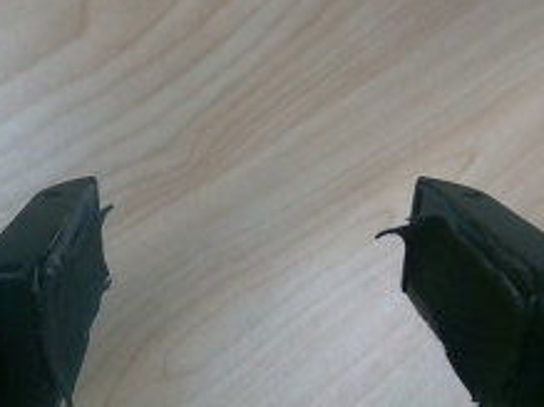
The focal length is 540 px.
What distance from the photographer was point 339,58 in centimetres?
22.6

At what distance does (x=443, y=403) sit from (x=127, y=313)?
0.374 feet

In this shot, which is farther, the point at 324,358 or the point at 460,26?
the point at 460,26

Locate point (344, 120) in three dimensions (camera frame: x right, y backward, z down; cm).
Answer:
(2.7, -21.7, -3.2)

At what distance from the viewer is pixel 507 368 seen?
0.267 ft

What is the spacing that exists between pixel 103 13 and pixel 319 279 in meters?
0.13

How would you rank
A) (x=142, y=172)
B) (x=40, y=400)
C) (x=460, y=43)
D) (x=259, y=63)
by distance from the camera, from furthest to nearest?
(x=460, y=43) > (x=259, y=63) > (x=142, y=172) > (x=40, y=400)

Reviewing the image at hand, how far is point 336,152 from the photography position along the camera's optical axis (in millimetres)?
211

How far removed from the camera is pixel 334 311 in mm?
190

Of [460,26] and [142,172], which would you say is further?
[460,26]

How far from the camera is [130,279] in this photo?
0.17 metres

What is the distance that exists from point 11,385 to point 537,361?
7.6 cm

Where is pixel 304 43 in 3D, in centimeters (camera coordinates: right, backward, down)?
(1.2, -22.3, -6.5)

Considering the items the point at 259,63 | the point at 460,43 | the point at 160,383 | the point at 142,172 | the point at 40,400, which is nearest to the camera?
the point at 40,400

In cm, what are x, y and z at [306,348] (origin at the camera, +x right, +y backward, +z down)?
(1.1, -18.2, 4.9)

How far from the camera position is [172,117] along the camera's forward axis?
19.4cm

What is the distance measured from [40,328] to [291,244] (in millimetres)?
127

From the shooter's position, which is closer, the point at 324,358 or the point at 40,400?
the point at 40,400

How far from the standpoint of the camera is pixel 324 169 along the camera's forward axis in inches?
8.15

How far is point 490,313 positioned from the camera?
8.6 cm

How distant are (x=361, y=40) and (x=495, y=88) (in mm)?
64

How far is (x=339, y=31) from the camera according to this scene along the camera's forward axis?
0.756 feet

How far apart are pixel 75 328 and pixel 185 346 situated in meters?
0.09
